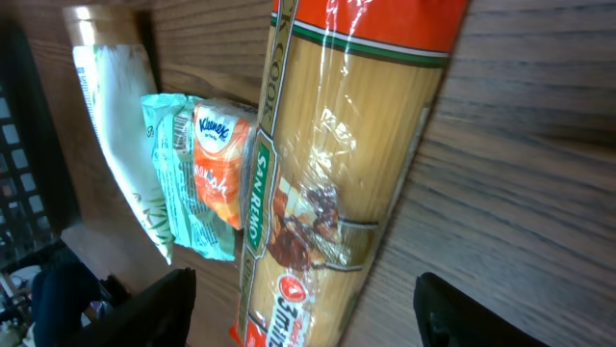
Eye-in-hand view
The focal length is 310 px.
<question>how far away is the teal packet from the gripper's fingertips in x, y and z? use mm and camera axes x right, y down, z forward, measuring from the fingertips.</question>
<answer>[-75, 12, 139]</answer>
